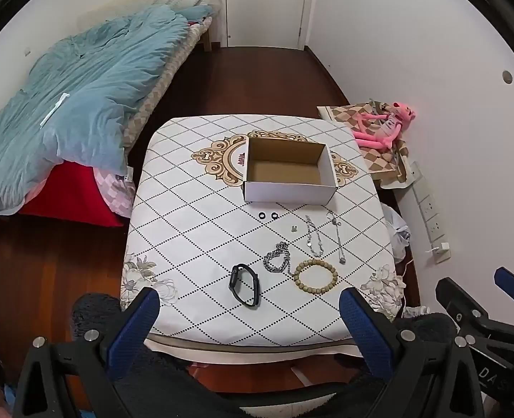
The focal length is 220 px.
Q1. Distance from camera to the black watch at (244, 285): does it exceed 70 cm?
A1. no

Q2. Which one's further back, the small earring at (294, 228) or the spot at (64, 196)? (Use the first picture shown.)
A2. The spot at (64, 196) is the more distant one.

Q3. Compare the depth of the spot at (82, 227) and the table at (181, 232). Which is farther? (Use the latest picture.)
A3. The spot at (82, 227) is further away.

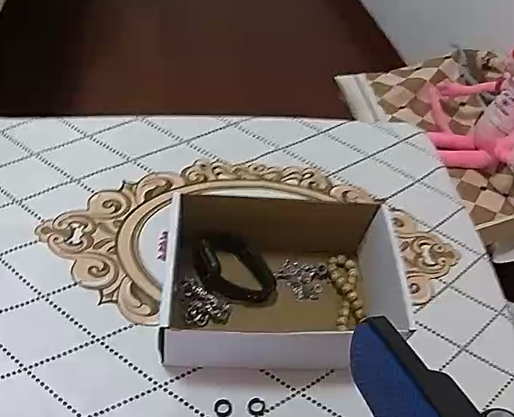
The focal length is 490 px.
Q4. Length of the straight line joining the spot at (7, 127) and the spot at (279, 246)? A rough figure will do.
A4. It's about 34 cm.

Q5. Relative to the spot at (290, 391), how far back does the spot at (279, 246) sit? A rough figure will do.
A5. 7 cm.

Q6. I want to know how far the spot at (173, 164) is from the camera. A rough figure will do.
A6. 50 cm from the camera.

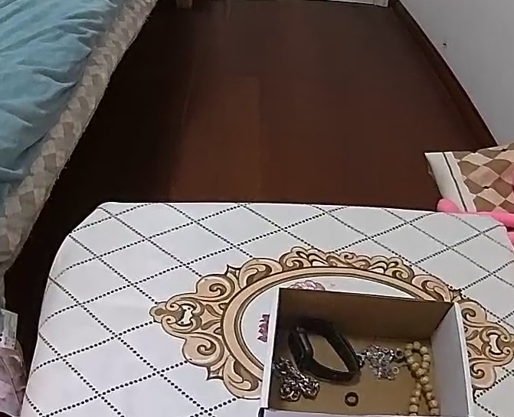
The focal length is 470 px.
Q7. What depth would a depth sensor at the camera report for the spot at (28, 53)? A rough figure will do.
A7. It's 70 cm away.

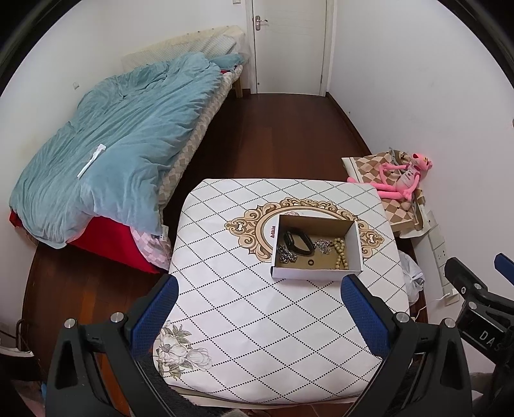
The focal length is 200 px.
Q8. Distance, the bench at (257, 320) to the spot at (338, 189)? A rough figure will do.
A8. Close to 43 cm.

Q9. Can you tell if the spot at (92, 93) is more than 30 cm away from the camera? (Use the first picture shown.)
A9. yes

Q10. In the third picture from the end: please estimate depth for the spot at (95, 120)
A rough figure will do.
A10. Around 53 cm.

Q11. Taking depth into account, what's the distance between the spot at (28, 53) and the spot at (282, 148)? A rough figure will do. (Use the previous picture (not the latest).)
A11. Close to 88 cm.

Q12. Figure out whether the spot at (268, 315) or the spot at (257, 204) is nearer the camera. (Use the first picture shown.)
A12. The spot at (268, 315) is closer.

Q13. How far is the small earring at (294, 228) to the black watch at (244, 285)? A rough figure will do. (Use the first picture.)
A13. Roughly 15 cm in a straight line.

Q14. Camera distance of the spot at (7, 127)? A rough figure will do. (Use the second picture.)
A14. About 50 cm.

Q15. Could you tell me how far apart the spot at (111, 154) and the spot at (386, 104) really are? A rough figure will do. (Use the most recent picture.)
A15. 144 cm or so.

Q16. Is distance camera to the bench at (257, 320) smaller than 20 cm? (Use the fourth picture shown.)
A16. no

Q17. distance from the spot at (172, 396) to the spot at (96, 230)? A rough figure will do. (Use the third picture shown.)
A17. I get 25 cm.

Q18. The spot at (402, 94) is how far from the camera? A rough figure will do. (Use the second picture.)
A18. Looks like 101 cm.

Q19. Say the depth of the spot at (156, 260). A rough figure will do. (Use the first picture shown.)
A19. Depth: 38 cm.

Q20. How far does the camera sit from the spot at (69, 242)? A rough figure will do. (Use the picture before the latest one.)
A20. That's 55 cm.

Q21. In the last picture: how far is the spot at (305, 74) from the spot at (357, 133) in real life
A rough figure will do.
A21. Best guess: 110 cm.

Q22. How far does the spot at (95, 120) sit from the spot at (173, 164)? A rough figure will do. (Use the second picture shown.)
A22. 11 cm

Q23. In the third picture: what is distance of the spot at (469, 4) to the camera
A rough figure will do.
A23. Looks like 147 cm.

